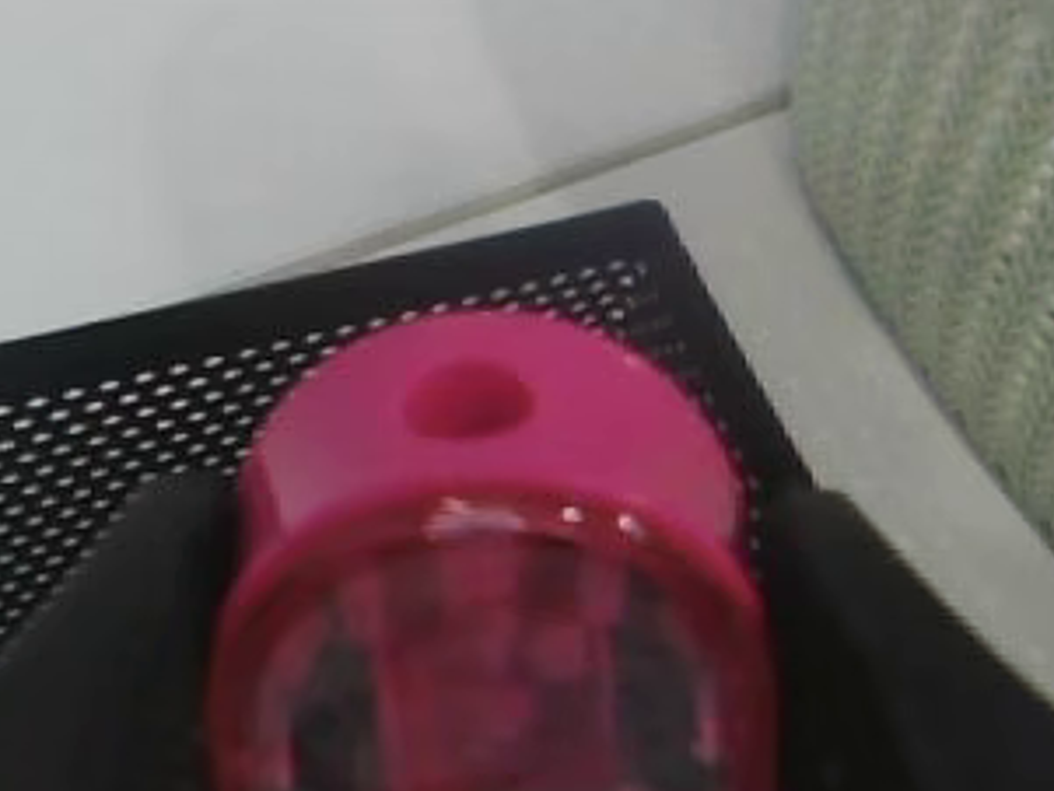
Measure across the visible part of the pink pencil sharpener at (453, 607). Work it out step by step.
Actual size: about 3.1 cm
Edge pixels: (226, 612), (758, 602)
Apparent size = sqrt((758 - 226)^2 + (612 - 602)^2) = 532 px
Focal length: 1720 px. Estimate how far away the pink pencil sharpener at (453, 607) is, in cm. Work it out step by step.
Depth = focal length * actual size / apparent size = 1720 * 3.1 / 532 = 10.0 cm
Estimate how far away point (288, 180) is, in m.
0.310
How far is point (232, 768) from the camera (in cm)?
10.5
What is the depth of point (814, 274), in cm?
30.8
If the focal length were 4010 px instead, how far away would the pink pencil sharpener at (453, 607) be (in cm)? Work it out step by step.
Depth = focal length * actual size / apparent size = 4010 * 3.1 / 532 = 23.4 cm
